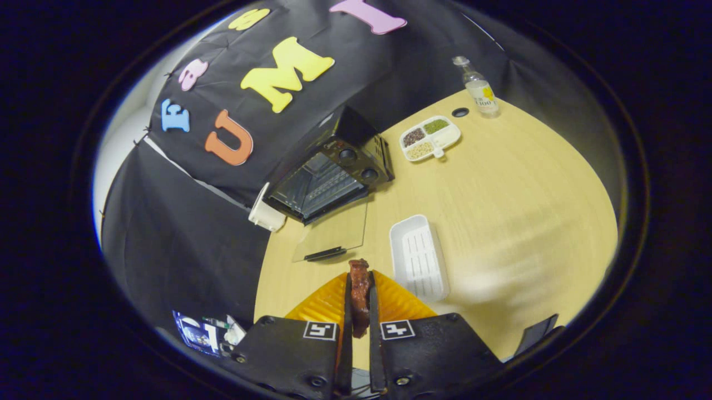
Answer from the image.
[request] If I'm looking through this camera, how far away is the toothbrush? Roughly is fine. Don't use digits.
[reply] Not in the image.
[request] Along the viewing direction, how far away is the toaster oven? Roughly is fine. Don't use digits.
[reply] Fifty-eight centimetres.
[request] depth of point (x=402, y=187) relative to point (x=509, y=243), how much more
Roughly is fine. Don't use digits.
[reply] Twenty-three centimetres.
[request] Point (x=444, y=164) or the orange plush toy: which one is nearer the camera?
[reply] Not visible.
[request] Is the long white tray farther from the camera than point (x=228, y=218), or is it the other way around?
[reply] Point (x=228, y=218).
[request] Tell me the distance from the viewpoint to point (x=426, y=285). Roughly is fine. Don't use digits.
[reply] Twenty-three centimetres.
